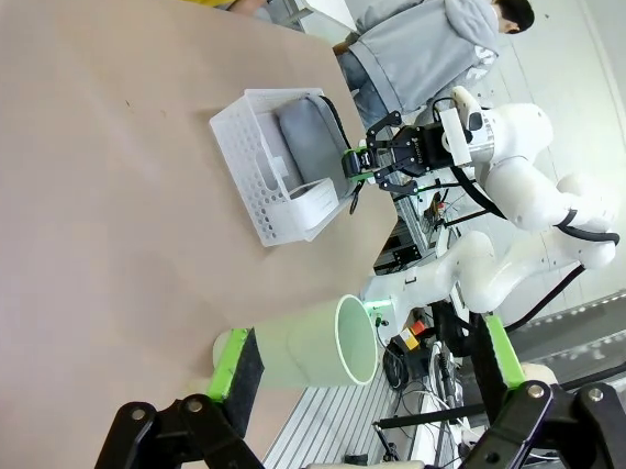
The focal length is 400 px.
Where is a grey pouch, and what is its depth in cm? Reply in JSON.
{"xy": [310, 123], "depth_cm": 67.3}
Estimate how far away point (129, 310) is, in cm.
32.2
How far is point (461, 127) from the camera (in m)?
0.52
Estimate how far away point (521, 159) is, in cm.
58.8
